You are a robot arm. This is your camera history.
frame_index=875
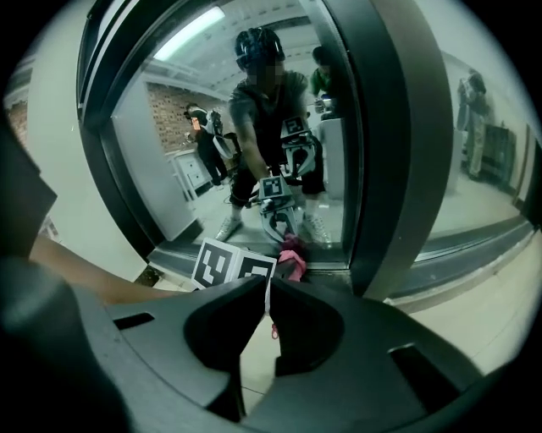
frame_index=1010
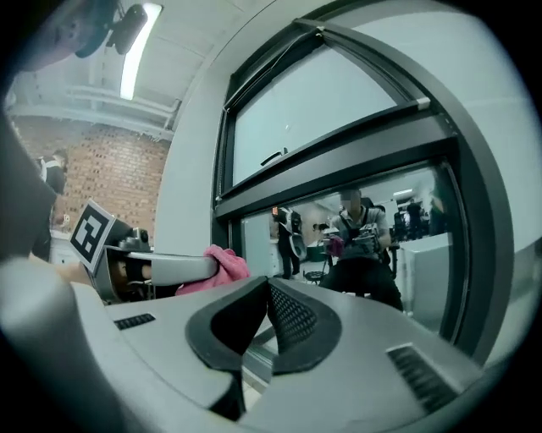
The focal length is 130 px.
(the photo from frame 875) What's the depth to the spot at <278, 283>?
94 millimetres.
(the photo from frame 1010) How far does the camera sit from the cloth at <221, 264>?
138 millimetres.
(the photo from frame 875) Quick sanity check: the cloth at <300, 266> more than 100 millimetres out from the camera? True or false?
True.
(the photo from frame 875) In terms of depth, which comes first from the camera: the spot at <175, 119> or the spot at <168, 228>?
The spot at <168, 228>.
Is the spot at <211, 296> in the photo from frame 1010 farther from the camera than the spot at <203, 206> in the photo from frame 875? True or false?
False.
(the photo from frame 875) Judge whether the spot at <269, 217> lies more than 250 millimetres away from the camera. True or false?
True.
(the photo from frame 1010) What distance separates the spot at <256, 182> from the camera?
458 millimetres.
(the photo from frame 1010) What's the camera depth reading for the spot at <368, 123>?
208 millimetres.
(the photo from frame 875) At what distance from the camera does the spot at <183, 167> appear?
1533 millimetres.
